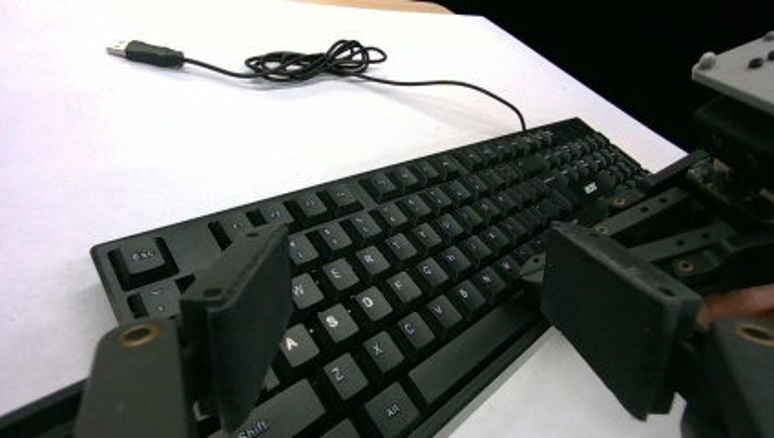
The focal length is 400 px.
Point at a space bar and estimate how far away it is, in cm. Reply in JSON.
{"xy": [437, 378], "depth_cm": 15.9}
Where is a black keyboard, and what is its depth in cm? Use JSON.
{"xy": [417, 232], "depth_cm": 20.9}
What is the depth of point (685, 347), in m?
0.067
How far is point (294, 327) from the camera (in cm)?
15.2
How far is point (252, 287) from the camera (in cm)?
7.7
